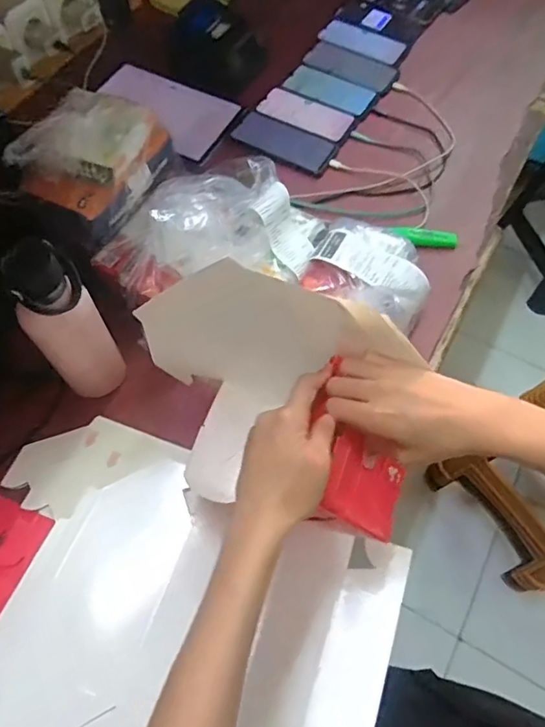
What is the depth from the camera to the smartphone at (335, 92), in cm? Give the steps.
Opposite edges: (291, 75), (373, 107)
Real span parallel to the image plane ≈ 15.2 cm
Span in pixels = √((373 - 291)² + (107 - 75)²) = 88 px
Focal length ≈ 510 px
Distance = focal length × real span / span in pixels = 510 × 15.2 / 88 = 88.1 cm
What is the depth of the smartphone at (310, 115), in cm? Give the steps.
Opposite edges: (264, 99), (350, 132)
Real span parallel to the image plane ≈ 15.3 cm
Span in pixels = √((350 - 264)² + (132 - 99)²) = 92 px
Distance = focal length × real span / span in pixels = 510 × 15.3 / 92 = 84.8 cm
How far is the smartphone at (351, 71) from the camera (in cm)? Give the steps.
Opposite edges: (310, 50), (393, 84)
Real span parallel to the image plane ≈ 15.8 cm
Span in pixels = √((393 - 310)² + (84 - 50)²) = 90 px
Distance = focal length × real span / span in pixels = 510 × 15.8 / 90 = 89.5 cm
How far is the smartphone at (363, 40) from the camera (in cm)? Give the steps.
Opposite edges: (325, 27), (403, 56)
Real span parallel to the image plane ≈ 15.4 cm
Span in pixels = √((403 - 325)² + (56 - 27)²) = 83 px
Distance = focal length × real span / span in pixels = 510 × 15.4 / 83 = 94.6 cm
